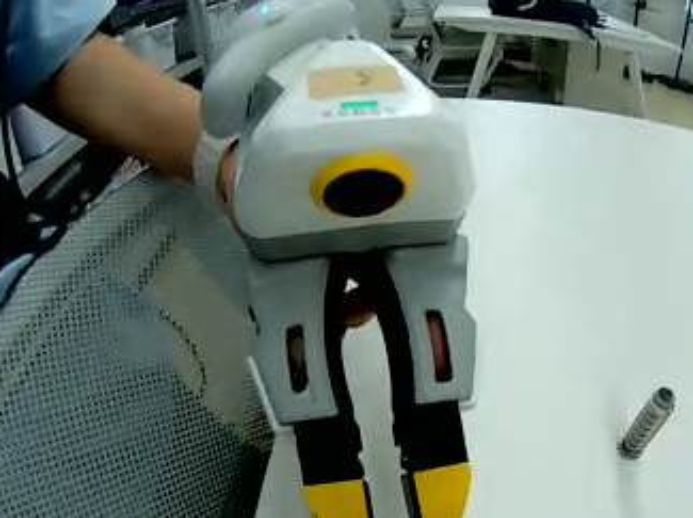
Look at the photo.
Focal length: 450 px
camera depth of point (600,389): 10 inches
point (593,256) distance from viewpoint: 14 inches
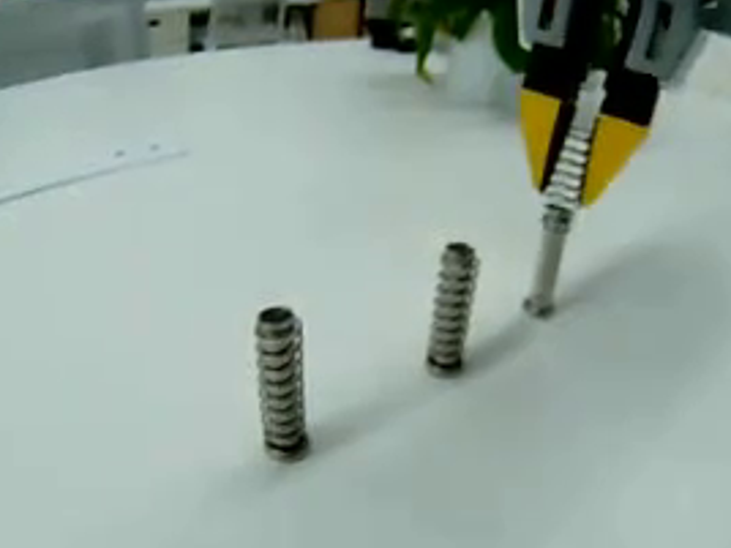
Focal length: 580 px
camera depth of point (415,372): 10 inches
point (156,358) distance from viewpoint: 10 inches
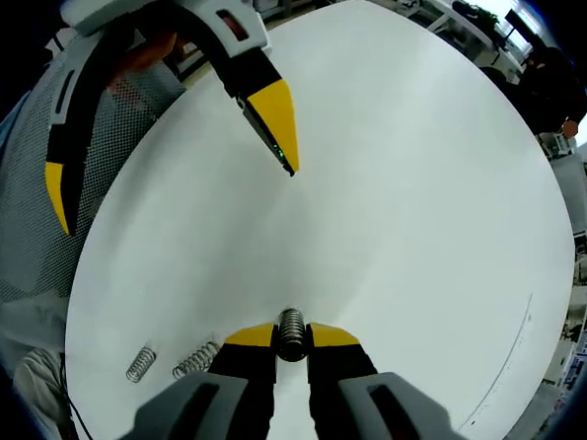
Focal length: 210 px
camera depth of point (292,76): 7 inches
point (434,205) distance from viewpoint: 6 inches
